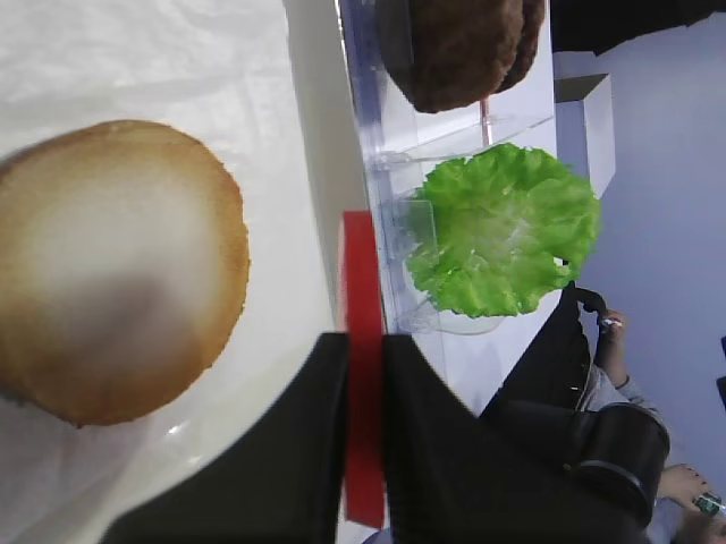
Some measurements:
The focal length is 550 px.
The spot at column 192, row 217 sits 8 inches from the camera.
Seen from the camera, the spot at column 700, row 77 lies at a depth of 67 inches.
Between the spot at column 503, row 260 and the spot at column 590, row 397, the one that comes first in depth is the spot at column 503, row 260.
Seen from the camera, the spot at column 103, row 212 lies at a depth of 7 inches.
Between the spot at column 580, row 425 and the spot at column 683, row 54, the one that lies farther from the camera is the spot at column 683, row 54.
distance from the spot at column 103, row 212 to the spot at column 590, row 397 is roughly 61 inches
